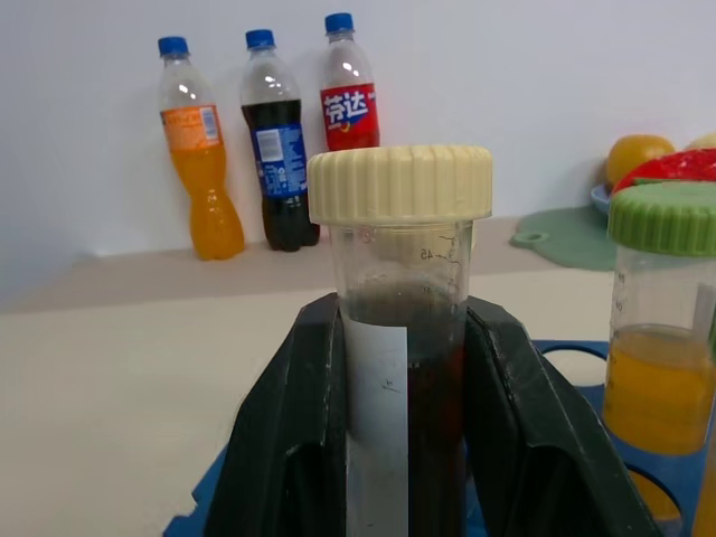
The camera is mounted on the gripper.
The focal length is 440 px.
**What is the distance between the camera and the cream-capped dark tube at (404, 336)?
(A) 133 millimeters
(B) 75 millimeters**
(B) 75 millimeters

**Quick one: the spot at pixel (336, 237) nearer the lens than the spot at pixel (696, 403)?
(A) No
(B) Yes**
(B) Yes

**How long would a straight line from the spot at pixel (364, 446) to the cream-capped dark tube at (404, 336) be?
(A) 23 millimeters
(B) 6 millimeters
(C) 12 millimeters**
(A) 23 millimeters

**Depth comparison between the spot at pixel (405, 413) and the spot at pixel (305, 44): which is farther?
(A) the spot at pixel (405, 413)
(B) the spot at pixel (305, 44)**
(B) the spot at pixel (305, 44)

